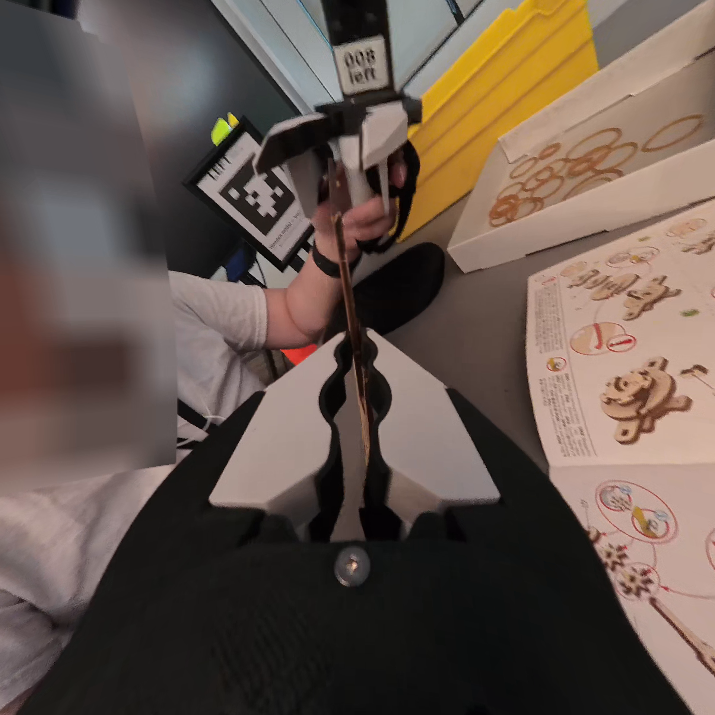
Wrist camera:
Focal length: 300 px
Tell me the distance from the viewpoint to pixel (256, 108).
118.7 centimetres.
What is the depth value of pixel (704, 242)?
15.0 centimetres.
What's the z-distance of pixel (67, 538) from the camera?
26.6 centimetres.
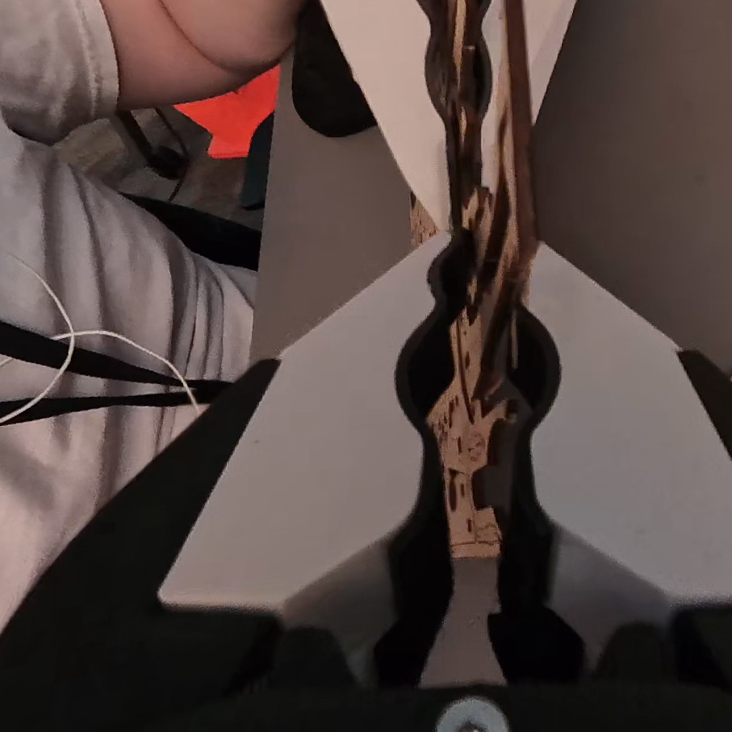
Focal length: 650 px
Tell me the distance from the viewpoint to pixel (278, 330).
33.7 centimetres.
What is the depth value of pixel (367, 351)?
9.8 centimetres.
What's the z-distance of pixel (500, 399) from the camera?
16.2 centimetres.
